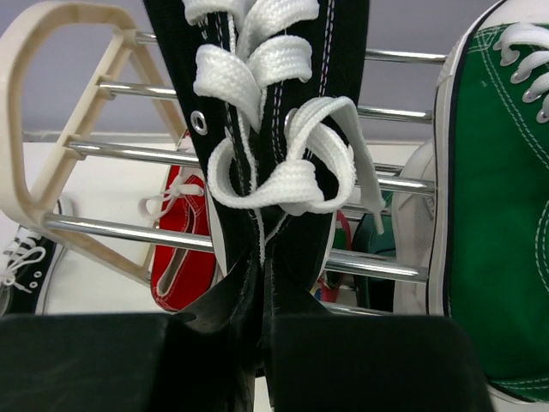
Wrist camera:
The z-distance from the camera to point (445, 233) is 17.6cm.
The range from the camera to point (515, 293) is 14.1cm.
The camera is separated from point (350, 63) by 11.3cm.
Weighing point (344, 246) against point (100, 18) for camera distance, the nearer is point (100, 18).
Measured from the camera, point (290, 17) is 10.0cm away.
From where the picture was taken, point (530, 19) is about 20.1cm away.
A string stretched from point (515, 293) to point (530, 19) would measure 16.9cm.
